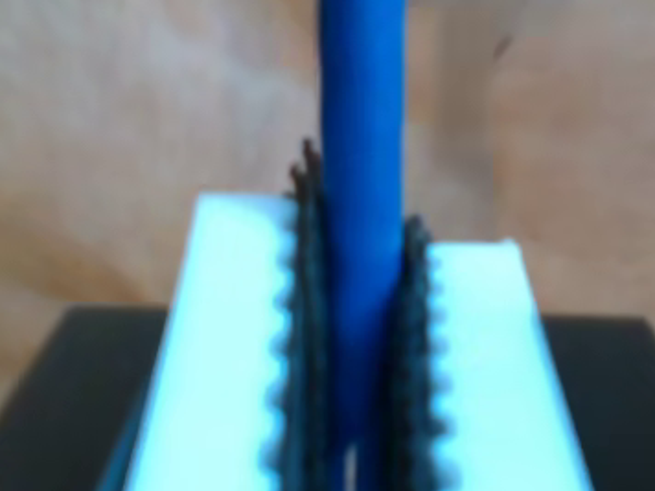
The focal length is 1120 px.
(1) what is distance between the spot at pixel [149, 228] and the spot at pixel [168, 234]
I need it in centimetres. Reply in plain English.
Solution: A straight line from the spot at pixel [149, 228] to the spot at pixel [168, 234] would be 0.2 cm long.
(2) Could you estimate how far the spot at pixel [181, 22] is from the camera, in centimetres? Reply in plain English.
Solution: Measured from the camera, the spot at pixel [181, 22] is 12.8 cm away.
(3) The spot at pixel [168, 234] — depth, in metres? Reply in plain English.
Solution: Along the camera's viewing axis, the spot at pixel [168, 234] is 0.138 m out.
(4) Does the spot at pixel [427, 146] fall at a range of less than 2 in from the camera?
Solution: no
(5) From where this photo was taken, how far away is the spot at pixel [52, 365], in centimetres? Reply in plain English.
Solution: The spot at pixel [52, 365] lies at roughly 8.6 cm from the camera.
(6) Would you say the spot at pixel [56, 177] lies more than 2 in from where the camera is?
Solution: yes
